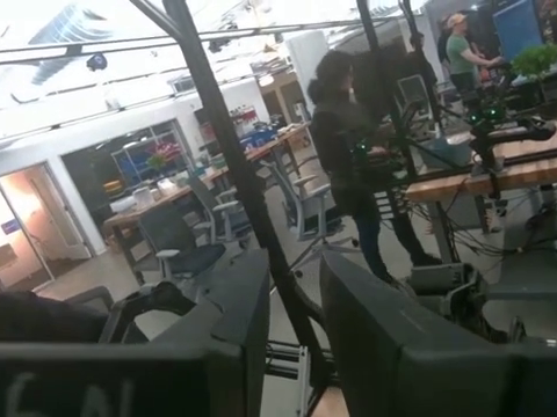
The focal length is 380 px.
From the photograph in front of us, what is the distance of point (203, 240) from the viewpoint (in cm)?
365.2

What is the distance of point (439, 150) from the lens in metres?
2.143

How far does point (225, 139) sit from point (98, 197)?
3832mm

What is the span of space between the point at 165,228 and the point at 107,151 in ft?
4.544

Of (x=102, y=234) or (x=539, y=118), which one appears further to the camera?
(x=102, y=234)

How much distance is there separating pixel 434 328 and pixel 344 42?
6164 mm

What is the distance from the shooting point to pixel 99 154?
4.088 m

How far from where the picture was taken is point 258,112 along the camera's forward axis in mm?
5170

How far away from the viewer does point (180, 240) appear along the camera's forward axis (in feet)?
11.579

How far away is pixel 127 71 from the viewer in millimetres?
4143

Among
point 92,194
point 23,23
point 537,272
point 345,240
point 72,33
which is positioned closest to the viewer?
point 537,272

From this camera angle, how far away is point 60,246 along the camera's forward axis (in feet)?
13.351

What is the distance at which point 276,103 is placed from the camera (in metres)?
5.318

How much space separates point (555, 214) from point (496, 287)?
0.882 m

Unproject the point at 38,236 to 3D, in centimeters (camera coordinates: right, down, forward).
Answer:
(-260.6, 30.9, 396.5)

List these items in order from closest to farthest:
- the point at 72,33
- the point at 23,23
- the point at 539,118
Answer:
1. the point at 539,118
2. the point at 23,23
3. the point at 72,33

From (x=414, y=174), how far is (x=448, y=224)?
1.176 ft

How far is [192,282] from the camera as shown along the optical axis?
3345mm

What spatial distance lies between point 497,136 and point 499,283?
83.9 cm

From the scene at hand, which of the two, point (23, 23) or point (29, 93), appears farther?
point (29, 93)

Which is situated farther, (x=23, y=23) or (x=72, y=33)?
(x=72, y=33)

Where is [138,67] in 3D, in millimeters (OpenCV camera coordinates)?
(-1589, -1600, 4191)

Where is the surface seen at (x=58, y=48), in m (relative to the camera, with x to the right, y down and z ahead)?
(-1.687, -1.232, 2.795)
